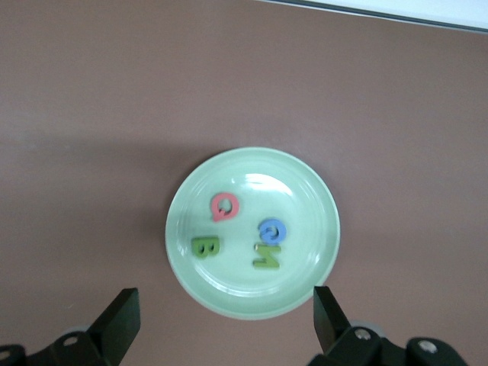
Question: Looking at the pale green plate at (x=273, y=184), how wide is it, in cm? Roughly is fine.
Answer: Approximately 20 cm.

